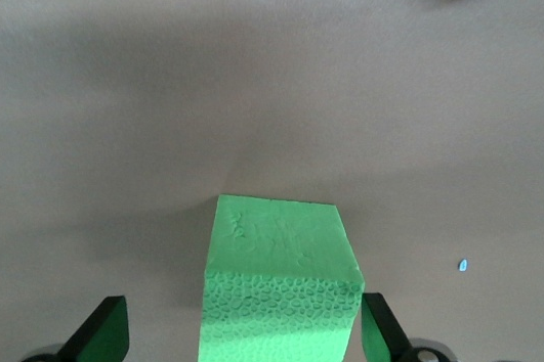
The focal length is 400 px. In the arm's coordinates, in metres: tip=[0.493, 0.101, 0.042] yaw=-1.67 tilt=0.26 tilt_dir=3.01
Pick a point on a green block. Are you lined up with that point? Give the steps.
Green block: pixel (285, 280)
Where the gripper would land: (244, 301)
Gap right in the picture ≈ 0.016 m
Gap up in the picture ≈ 0.021 m
Picture right, in the arm's axes = (cos(yaw), sin(yaw)) = (cos(-1.67), sin(-1.67)) = (-0.099, -0.995)
Picture up, in the arm's axes = (-sin(yaw), cos(yaw)) = (0.995, -0.099)
Move = gap right * picture right + gap up * picture up = 0.016 * (-0.099, -0.995) + 0.021 * (0.995, -0.099) = (0.019, -0.018) m
Target = tip + move = (0.493, 0.101) + (0.019, -0.018) = (0.512, 0.083) m
Length of the move = sqrt(0.019^2 + (-0.018)^2) = 0.026 m
Lined up (within 0.02 m)? 0.026 >= 0.02, so no
